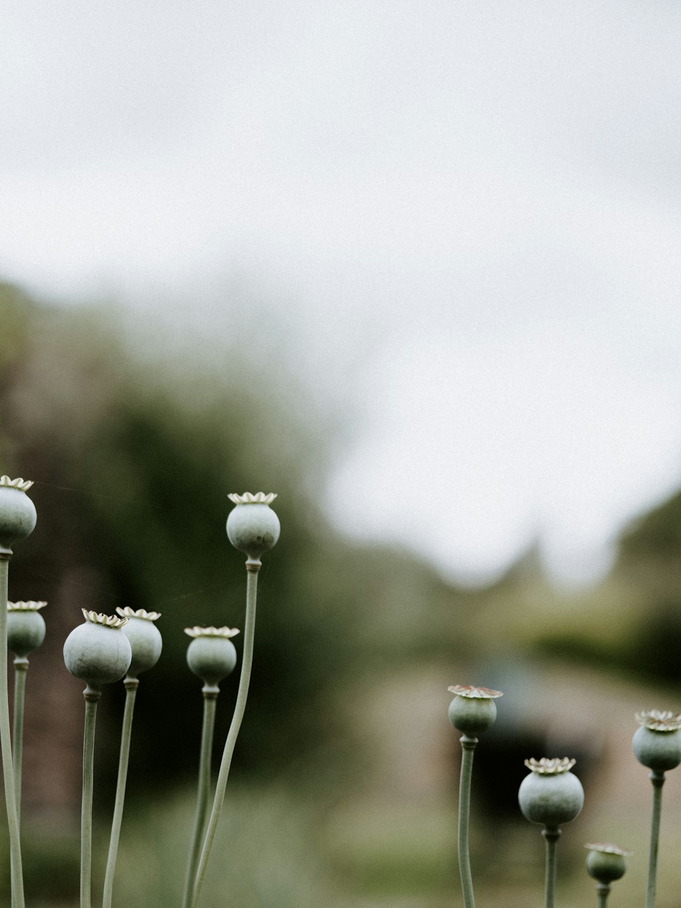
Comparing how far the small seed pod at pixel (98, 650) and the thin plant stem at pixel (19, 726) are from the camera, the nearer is the small seed pod.
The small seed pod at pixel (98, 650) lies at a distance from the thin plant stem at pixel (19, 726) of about 17 cm.
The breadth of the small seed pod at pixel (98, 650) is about 3 cm.
